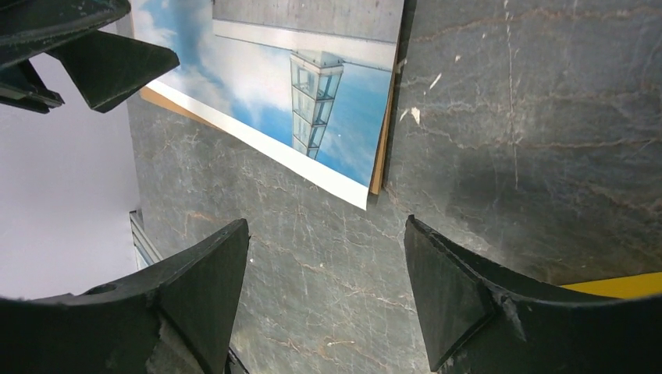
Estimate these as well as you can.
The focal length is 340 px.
From where the picture was taken, pixel (194, 15) is about 28.9 cm away.
From the viewpoint of this photo, pixel (660, 221) is 10.5 cm away.
Looking through the camera, pixel (299, 43) is about 20.1 cm away.
Relative to the camera, pixel (303, 337) sits at a depth of 27.8 cm.
From pixel (303, 337) to pixel (194, 15) it is 28.9 cm.
From the camera's viewpoint, the closer of pixel (219, 19) and pixel (414, 326) is pixel (414, 326).
